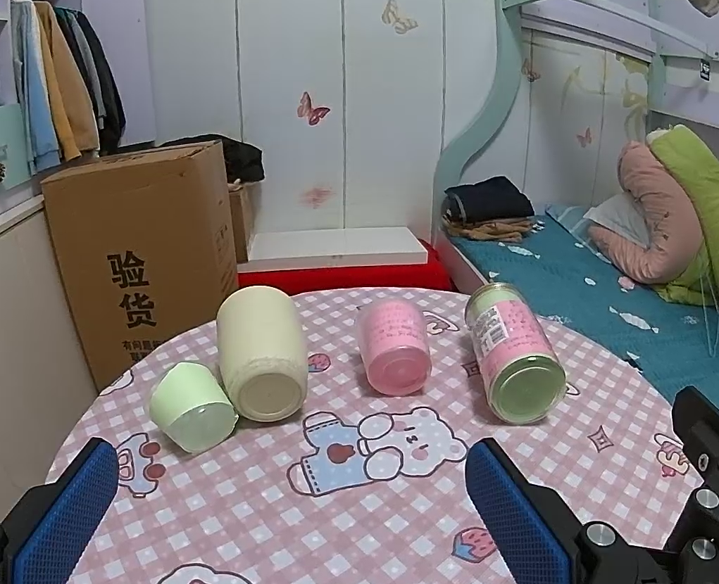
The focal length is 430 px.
Give the depth of the spot at pixel (31, 422) relative to the camera. Depth: 79.6 centimeters.
How much distance separates the camera from the spot at pixel (444, 328)? Somewhere near 47.8 centimeters.
Judging by depth only, is the spot at pixel (542, 290) nearer to the viewer than the spot at pixel (515, 218)? Answer yes or no. Yes.
